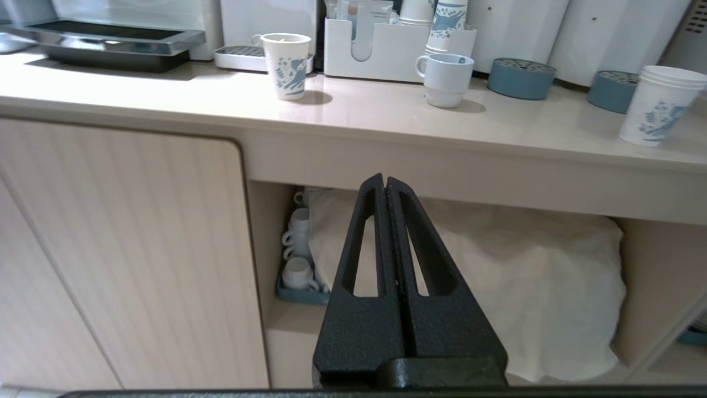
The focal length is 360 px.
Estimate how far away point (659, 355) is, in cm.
73.6
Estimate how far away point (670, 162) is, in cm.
49.5
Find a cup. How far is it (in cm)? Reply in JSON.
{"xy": [445, 75], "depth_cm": 56.8}
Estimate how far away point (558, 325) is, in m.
0.777
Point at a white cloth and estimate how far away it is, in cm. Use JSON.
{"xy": [536, 257], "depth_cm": 75.2}
